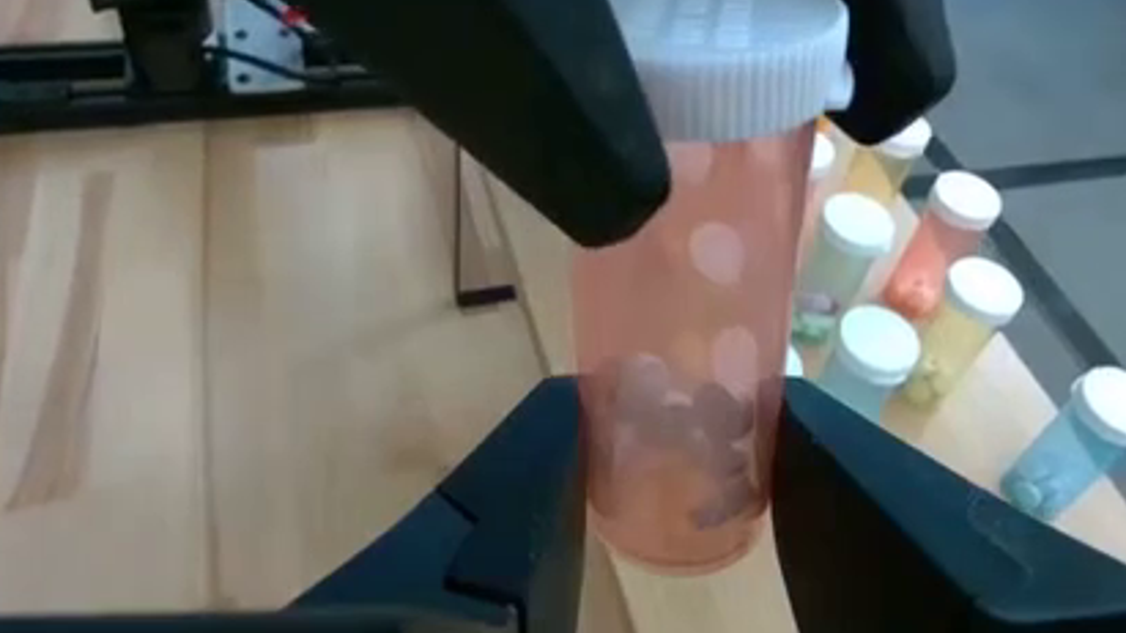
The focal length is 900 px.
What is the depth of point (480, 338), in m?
0.52
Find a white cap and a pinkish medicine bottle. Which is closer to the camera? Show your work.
White cap: pixel (875, 335), depth: about 28.6 cm
Pinkish medicine bottle: pixel (735, 31), depth: about 7.2 cm
Depths: 7.2 < 28.6
Closer: pinkish medicine bottle
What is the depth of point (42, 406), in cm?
45.1
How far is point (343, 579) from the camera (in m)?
0.06
